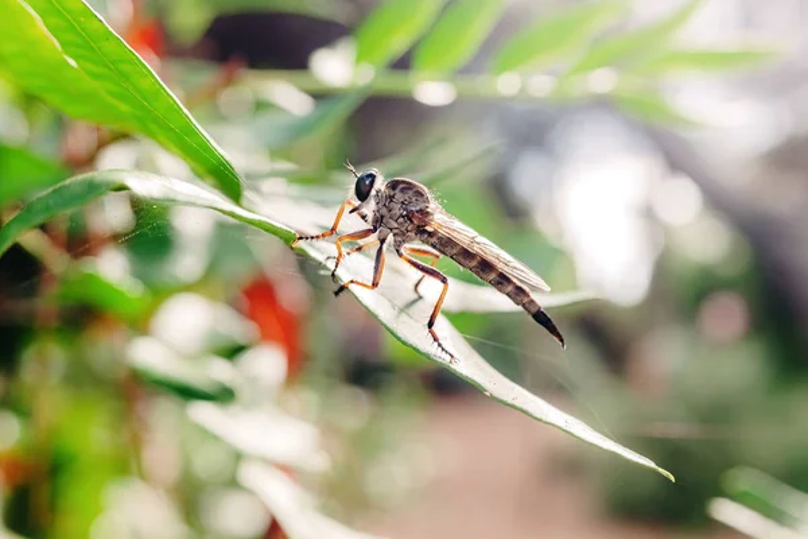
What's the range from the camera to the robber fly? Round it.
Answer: Looking through the camera, the robber fly is about 8 centimeters away.
